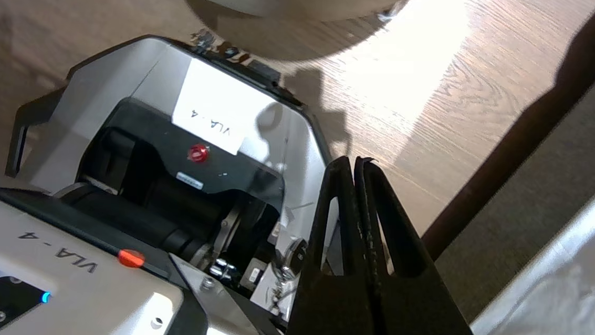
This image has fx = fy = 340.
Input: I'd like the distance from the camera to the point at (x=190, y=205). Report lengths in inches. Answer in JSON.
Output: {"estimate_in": 24.9}
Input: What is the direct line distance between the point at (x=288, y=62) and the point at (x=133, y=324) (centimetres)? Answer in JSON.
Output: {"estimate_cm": 61.9}
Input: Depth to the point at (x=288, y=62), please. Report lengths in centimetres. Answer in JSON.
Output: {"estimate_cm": 75.4}
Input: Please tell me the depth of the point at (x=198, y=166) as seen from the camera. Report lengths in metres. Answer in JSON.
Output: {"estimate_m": 0.554}
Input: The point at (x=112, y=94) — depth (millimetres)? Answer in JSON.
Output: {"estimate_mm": 543}
